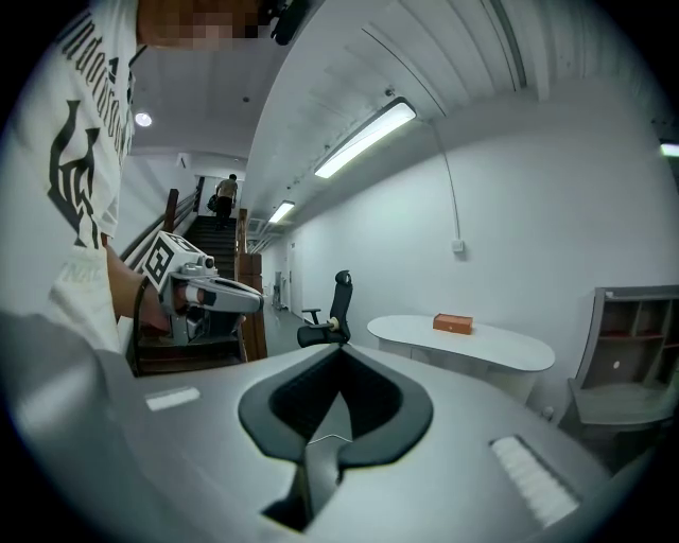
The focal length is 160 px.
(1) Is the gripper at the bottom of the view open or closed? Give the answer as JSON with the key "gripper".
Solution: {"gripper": "closed"}
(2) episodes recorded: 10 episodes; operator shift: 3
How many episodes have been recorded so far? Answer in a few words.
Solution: 10 episodes
(3) please estimate depth for the table located at x=467, y=343
Answer in a sentence.
Solution: The distance between the lens and the table located at x=467, y=343 is 2.4 feet.
(4) Range to the orange box located at x=453, y=323? Answer in a sentence.
Solution: The distance from the camera to the orange box located at x=453, y=323 is 2.9 feet.
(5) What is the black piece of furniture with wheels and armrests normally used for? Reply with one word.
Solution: Sitting
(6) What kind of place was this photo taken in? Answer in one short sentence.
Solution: It is an indoor room with white walls, a staircase and some office furniture.
